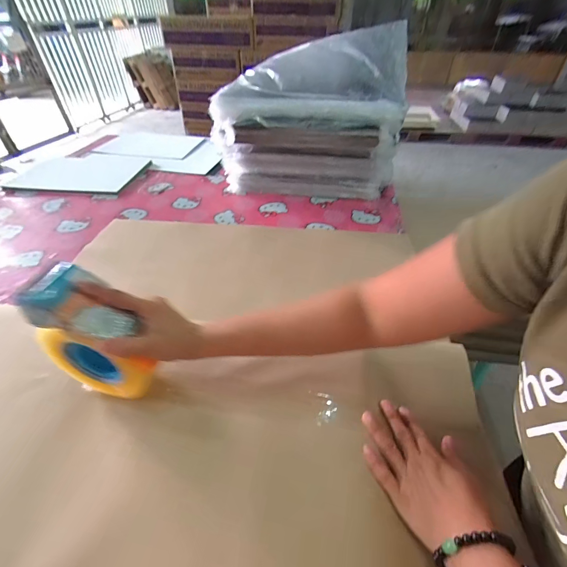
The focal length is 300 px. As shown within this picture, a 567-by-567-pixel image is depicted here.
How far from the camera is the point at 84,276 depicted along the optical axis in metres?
0.328

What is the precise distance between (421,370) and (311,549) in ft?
0.856

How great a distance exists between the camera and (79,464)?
1.138 feet

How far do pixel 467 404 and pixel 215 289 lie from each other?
0.500m

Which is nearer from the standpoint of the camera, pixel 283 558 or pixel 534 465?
pixel 534 465

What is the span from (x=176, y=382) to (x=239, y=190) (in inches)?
25.94

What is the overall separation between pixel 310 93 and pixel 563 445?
33.76 inches

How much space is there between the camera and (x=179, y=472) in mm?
373

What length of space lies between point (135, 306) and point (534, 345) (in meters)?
0.369

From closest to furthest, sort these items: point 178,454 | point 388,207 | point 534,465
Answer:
point 534,465, point 178,454, point 388,207

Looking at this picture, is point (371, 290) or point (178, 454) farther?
point (178, 454)

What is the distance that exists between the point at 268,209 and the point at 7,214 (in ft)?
2.298

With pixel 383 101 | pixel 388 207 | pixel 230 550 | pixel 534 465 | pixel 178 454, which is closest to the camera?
pixel 534 465

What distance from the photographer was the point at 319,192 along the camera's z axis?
881 millimetres

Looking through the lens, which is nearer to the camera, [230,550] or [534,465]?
[534,465]

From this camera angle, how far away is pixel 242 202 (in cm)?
87.2

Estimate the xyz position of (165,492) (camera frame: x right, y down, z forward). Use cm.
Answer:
(-14.0, 24.9, 35.6)

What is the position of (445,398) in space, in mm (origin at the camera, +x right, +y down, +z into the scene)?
(226, 160, 417)

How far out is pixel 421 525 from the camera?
0.288 metres

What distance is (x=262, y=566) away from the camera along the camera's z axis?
1.071 feet

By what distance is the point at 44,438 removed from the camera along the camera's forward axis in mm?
351

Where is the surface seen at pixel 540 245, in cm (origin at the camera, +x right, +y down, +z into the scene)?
(16.7, -2.5, 19.5)

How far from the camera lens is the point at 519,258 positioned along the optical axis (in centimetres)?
20.6
